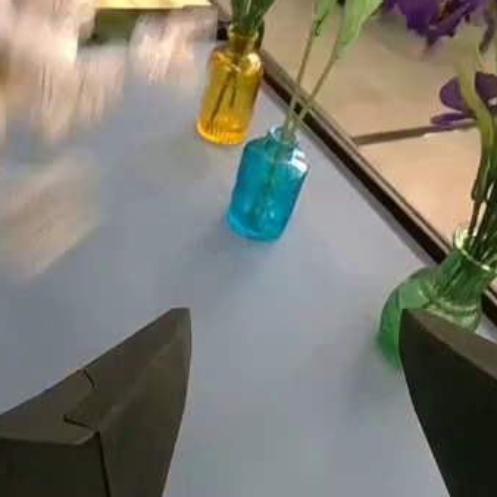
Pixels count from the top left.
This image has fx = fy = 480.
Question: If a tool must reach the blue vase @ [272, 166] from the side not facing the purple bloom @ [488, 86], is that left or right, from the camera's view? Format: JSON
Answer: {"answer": "left"}

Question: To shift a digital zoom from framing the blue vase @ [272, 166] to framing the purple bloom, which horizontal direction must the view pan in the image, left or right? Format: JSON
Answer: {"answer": "right"}

